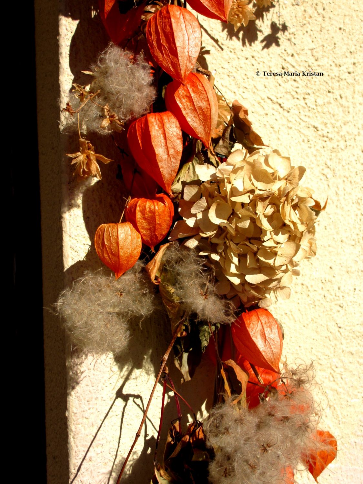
camera-to-dried brown stalk at pixel (x=151, y=396) distance = 0.372 m
camera-to-chinese lantern pod at pixel (x=157, y=146) distance = 0.365 m
camera-to-spot at pixel (x=320, y=120) distance = 0.501 m
